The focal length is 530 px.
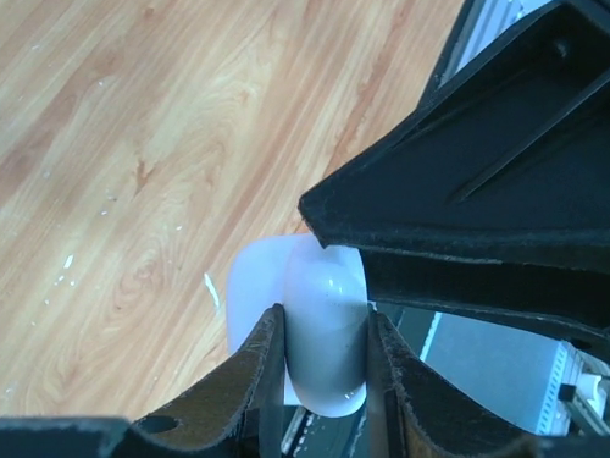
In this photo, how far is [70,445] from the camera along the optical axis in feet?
0.11

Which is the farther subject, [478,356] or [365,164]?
[478,356]

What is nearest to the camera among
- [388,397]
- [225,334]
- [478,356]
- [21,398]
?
[388,397]

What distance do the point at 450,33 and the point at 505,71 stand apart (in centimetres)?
55.8

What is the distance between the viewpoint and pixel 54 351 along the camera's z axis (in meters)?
0.33

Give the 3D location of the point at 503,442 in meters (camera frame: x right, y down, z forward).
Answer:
(0.025, 0.027, 0.063)

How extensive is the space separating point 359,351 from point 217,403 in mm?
59

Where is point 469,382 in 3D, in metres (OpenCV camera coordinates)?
(0.206, 0.193, 0.642)

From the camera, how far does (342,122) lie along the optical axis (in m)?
0.50

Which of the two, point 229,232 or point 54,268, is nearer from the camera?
point 54,268

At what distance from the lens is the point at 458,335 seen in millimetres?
625

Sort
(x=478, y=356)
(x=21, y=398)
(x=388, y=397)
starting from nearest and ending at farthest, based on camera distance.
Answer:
1. (x=388, y=397)
2. (x=21, y=398)
3. (x=478, y=356)

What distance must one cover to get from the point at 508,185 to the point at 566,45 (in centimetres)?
3.8

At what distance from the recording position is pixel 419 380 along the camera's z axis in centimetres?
9.2

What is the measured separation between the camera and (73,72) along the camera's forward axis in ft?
1.11

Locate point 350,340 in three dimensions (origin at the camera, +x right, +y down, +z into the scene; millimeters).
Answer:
(12, 28, 132)

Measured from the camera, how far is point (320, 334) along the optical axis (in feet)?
0.43

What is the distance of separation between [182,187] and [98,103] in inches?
3.04

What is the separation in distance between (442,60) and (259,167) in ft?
1.01

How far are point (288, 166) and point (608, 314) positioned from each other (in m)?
0.34

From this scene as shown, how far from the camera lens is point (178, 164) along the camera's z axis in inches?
15.18

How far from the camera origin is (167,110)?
38.2cm

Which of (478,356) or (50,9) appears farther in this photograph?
(478,356)
